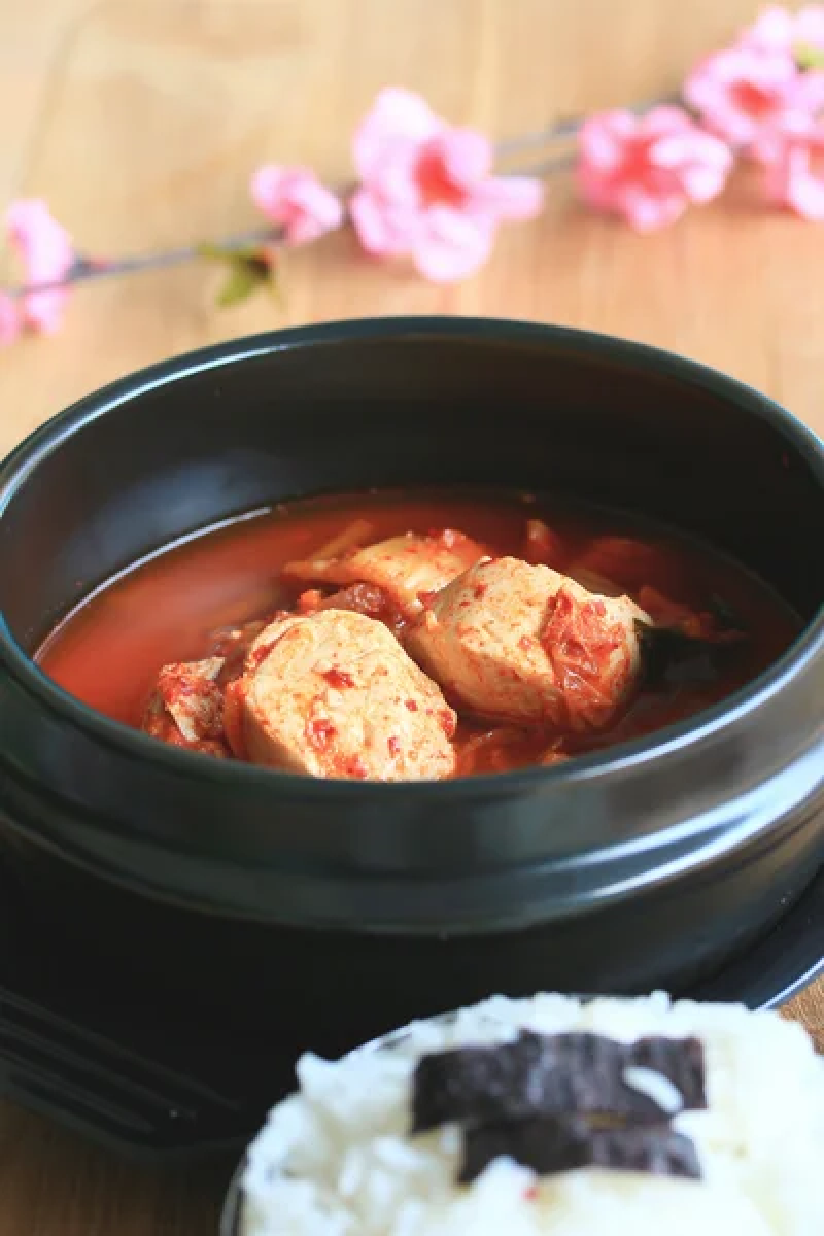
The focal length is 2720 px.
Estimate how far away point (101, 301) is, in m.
0.616
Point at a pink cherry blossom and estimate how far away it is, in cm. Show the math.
Position in the image: (431, 188)
Edge pixels: (361, 122), (491, 248)
Span in pixels = sqrt((491 - 361)^2 + (248 - 122)^2) = 181 px
Real span: about 4.2 cm
Depth = focal length * real span / span in pixels = 2720 * 4.2 / 181 = 63.1 cm
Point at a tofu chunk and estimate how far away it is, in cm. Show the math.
Position in the image: (530, 645)
Edge pixels: (415, 623), (637, 668)
Span in pixels = sqrt((637 - 415)^2 + (668 - 623)^2) = 227 px
Real span: about 3.6 cm
Depth = focal length * real span / span in pixels = 2720 * 3.6 / 227 = 43.1 cm
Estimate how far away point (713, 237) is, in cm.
63.2
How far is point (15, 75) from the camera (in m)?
0.715
